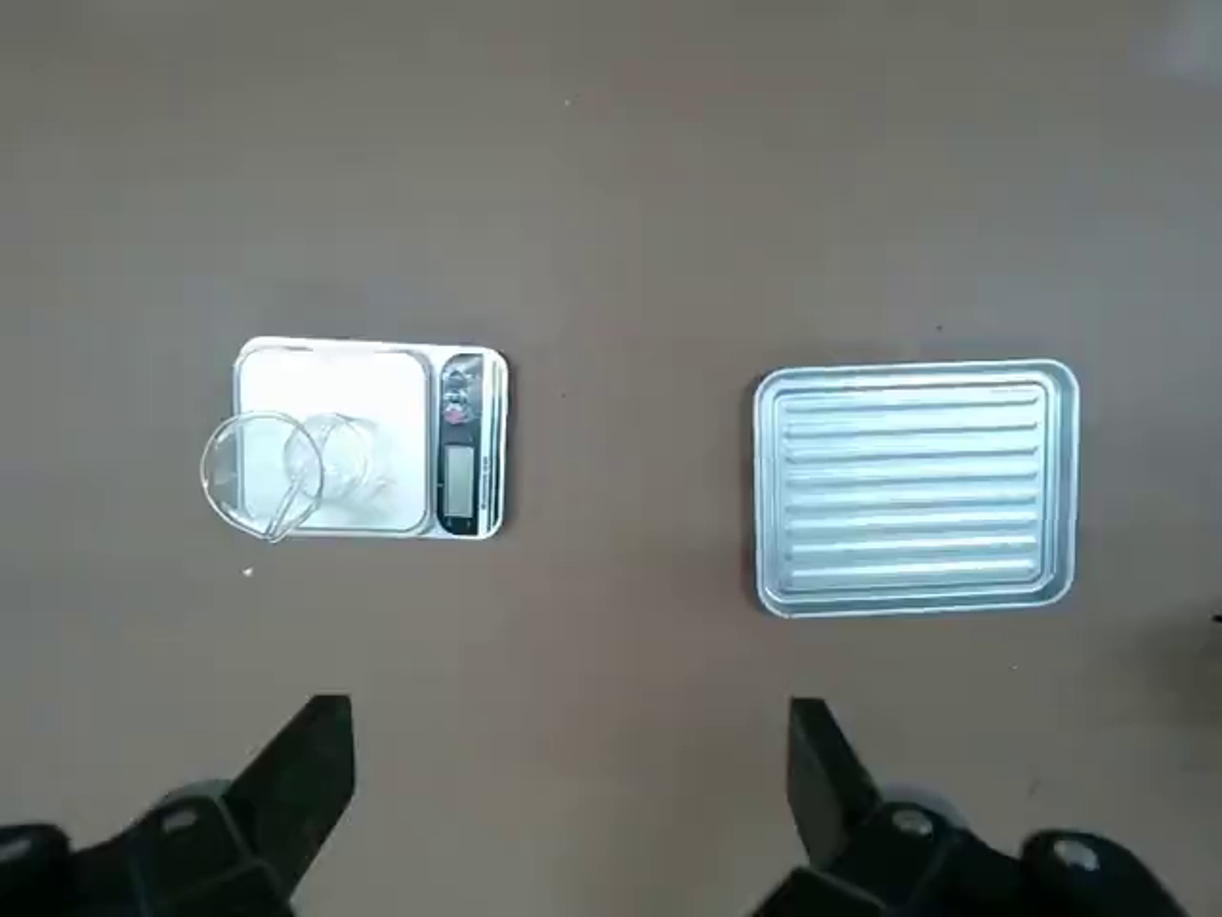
The span of the ribbed metal tray seen at [919, 486] from edge to edge is 0.259m.
